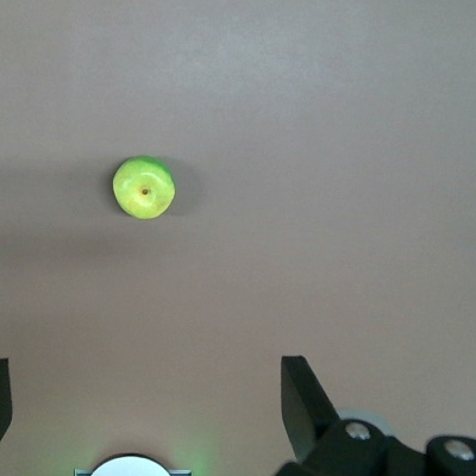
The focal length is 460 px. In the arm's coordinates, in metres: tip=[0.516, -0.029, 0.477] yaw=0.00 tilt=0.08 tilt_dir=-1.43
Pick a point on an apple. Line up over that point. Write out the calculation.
Apple: at (145, 188)
Where the gripper would land: (160, 182)
Error right in the image ≈ -0.019 m
Error up in the image ≈ -0.009 m
Image right, in the arm's axes = (cos(yaw), sin(yaw)) = (cos(0.00), sin(0.00)) = (1.000, 0.000)
Image up, in the arm's axes = (-sin(yaw), cos(yaw)) = (0.000, 1.000)
Move = error right · image right + error up · image up = -0.019 · (1.000, 0.000) + (-0.009) · (0.000, 1.000) = (-0.019, -0.009) m
Target = tip + move = (0.516, -0.029) + (-0.019, -0.009) = (0.497, -0.038) m
Distance to move = √((-0.019)² + (-0.009)²) = 0.021 m
Already lined up (within 0.02 m)? 0.021 ≥ 0.02, so no
